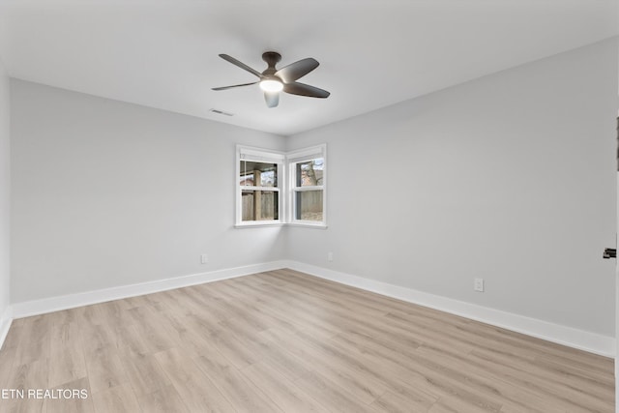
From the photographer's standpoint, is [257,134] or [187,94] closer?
[187,94]

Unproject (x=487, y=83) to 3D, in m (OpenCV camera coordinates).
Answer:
(1.78, -1.22, 2.79)

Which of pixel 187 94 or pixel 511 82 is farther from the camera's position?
pixel 187 94

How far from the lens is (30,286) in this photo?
2953 millimetres

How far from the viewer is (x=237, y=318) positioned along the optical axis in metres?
2.87

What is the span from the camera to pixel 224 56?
2.01 meters

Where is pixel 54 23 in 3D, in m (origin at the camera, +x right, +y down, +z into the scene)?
(-1.84, -1.32, 2.02)

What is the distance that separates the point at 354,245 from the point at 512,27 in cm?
287

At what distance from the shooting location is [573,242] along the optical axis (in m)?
2.34

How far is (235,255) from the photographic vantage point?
454 centimetres

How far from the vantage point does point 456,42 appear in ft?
7.37

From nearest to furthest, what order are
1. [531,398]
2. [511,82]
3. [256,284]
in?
1. [531,398]
2. [511,82]
3. [256,284]

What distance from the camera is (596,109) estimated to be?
7.31 feet

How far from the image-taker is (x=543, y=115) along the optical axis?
97.3 inches

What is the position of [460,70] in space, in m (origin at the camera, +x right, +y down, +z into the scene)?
(1.46, -1.31, 2.69)

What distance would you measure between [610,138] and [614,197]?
0.46 meters

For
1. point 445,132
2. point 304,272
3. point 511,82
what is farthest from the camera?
point 304,272

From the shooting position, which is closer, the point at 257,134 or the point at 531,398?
the point at 531,398

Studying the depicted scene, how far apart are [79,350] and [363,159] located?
3.61m

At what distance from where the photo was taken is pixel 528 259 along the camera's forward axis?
8.38ft

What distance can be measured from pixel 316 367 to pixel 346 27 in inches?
98.2

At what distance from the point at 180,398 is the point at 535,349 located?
2.66 m

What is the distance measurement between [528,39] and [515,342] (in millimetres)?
2475
